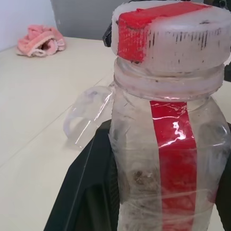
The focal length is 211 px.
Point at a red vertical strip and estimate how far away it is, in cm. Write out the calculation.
Position in the image: (177, 156)
Edge pixels: (159, 167), (197, 163)
Span in pixels = sqrt((197 - 159)**2 + (167 - 163)**2) = 38 px
Actual span ~ 1.1 cm
Depth = focal length * actual span / span in pixels = 211 * 1.1 / 38 = 6.1 cm
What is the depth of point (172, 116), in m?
0.062
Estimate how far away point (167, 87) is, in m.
0.060
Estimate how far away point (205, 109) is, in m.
0.065
